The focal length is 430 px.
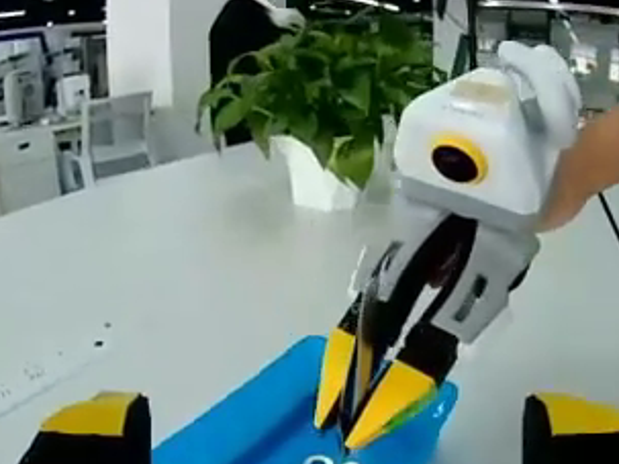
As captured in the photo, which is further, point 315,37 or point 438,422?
point 315,37

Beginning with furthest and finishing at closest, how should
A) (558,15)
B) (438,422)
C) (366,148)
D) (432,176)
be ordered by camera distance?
(558,15)
(366,148)
(438,422)
(432,176)

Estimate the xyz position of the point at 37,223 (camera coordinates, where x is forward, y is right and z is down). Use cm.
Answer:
(71.0, -52.2, -0.8)

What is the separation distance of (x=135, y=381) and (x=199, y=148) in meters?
3.059

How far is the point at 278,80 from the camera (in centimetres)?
61.5

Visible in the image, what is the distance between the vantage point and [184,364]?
0.363 m

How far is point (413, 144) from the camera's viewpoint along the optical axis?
189 millimetres

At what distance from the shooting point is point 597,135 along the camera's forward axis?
22.0 centimetres

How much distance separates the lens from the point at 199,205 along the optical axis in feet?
2.554

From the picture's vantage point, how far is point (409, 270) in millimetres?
214

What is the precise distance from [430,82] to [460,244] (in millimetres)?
468

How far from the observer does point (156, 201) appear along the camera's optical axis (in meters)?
0.808

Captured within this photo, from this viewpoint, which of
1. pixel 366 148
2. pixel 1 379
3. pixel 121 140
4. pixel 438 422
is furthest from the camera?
pixel 121 140

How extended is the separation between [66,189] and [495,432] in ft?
8.915

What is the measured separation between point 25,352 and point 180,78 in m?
2.953

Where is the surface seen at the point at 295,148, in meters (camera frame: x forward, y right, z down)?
(0.703, -0.024, -0.138)

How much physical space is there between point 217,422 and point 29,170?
7.980ft

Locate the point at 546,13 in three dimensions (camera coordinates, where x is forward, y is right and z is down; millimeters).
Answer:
(4517, 3099, -2849)

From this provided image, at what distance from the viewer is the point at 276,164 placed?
41.26 inches

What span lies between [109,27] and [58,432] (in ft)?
13.036

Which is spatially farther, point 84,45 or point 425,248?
point 84,45

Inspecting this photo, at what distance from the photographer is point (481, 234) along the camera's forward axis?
0.657 ft

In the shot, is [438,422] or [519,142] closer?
[519,142]
